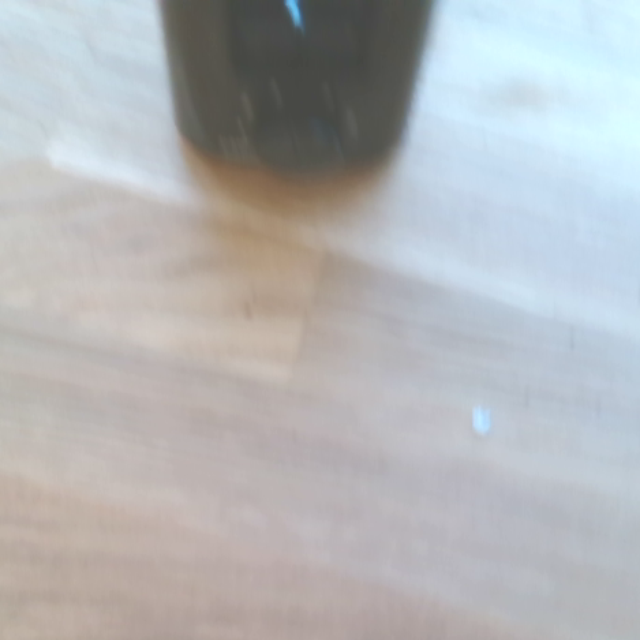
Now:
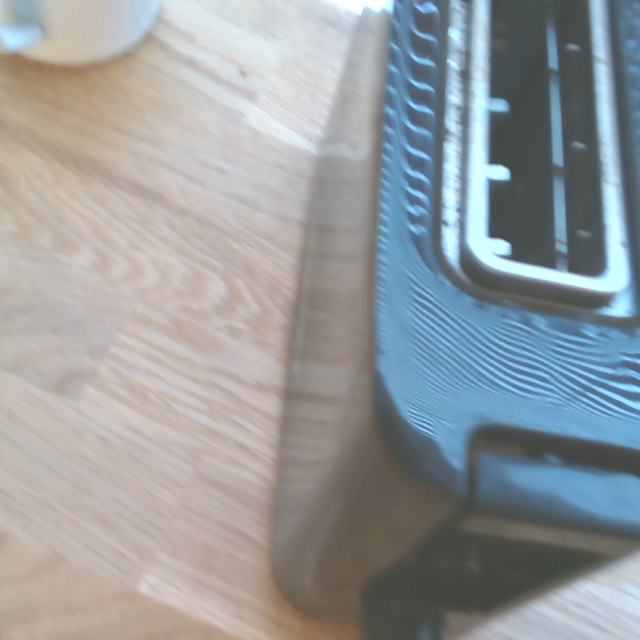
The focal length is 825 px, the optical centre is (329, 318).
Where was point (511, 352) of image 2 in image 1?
out of view
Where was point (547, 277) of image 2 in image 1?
out of view
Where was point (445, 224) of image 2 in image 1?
out of view
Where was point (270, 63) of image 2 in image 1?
out of view
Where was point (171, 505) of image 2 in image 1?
[70, 84]
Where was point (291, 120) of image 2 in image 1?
out of view
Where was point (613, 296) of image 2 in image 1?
out of view
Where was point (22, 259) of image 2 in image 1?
out of view
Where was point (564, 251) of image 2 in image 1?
out of view
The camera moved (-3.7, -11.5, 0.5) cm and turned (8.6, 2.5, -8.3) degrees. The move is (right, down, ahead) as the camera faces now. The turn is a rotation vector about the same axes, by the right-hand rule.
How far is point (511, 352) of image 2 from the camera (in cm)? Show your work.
Match in image 1: out of view, so can't triangulate
Depth by eye ~ 16.9 cm
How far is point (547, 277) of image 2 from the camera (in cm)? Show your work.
Match in image 1: out of view, so can't triangulate
Depth by eye ~ 18.3 cm
